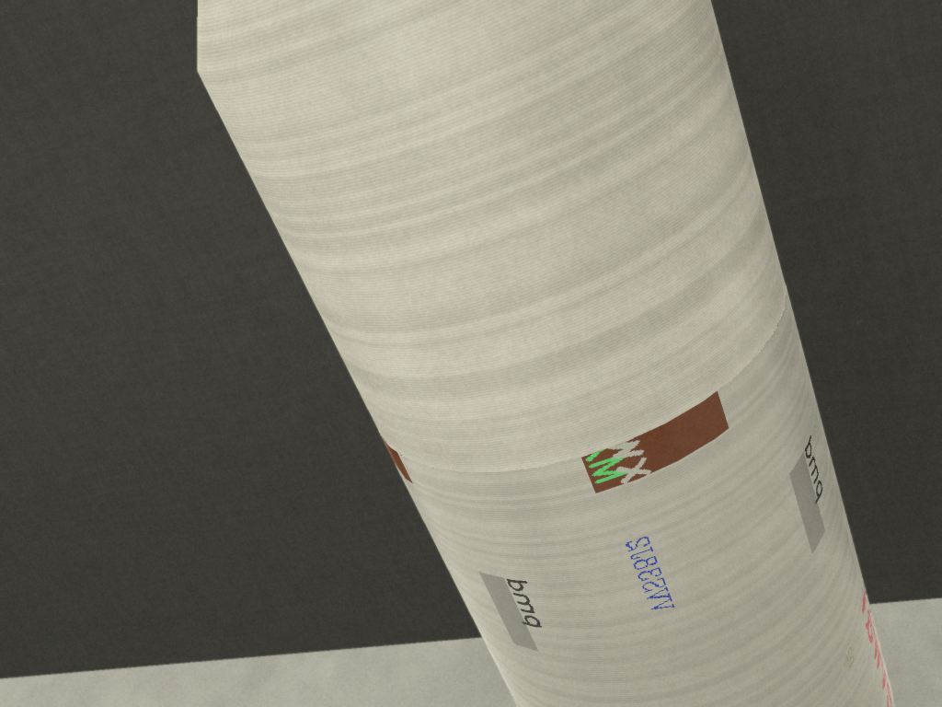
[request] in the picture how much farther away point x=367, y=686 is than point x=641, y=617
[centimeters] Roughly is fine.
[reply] roughly 19 centimetres
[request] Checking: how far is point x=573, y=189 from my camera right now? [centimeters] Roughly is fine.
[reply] roughly 15 centimetres
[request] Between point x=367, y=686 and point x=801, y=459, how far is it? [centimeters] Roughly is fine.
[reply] roughly 23 centimetres
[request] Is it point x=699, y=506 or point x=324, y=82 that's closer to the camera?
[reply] point x=324, y=82
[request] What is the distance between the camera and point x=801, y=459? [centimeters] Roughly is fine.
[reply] roughly 19 centimetres
